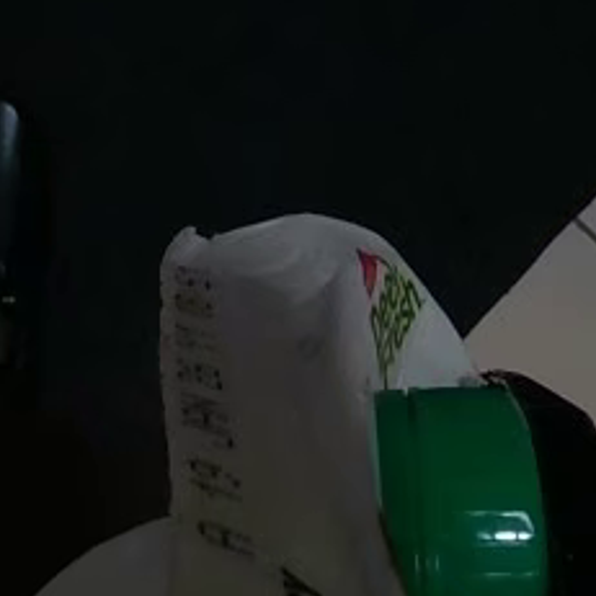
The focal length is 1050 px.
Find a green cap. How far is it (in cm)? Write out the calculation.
Pixel: (463, 545)
Opposite edges: (394, 564), (546, 550)
Size in the image = sqrt((546 - 394)^2 + (564 - 550)^2) = 153 px
True size: about 1.0 cm
Distance = focal length * true size / size in the image = 1050 * 1.0 / 153 = 6.9 cm
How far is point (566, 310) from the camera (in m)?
0.696
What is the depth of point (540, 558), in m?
0.070
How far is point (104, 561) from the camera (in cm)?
7.7
